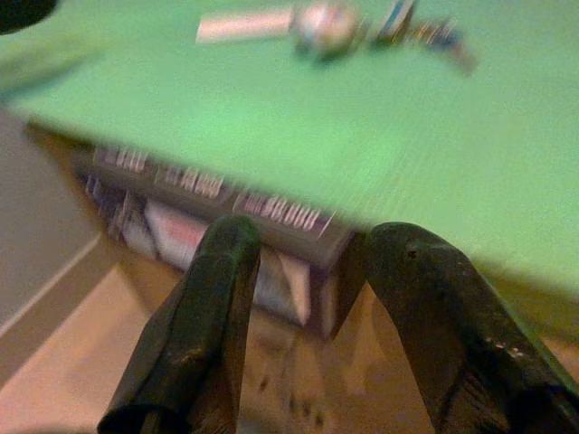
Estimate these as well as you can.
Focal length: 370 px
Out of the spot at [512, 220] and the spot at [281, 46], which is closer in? spot at [512, 220]
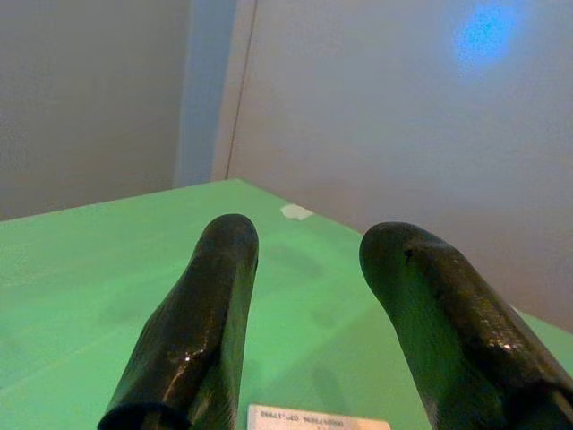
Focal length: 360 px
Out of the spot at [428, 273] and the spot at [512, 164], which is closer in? spot at [428, 273]
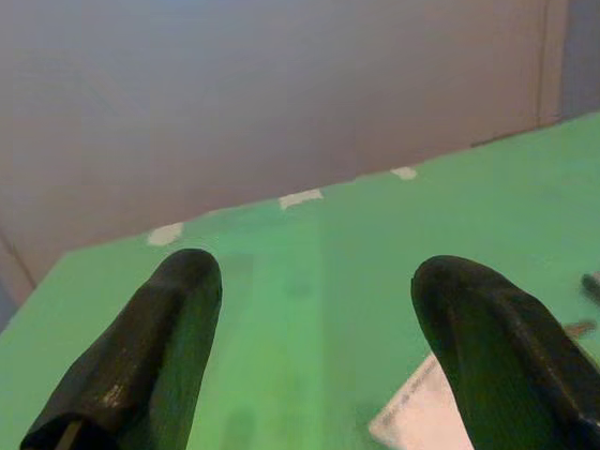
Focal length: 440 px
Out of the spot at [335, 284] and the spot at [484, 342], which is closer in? spot at [484, 342]
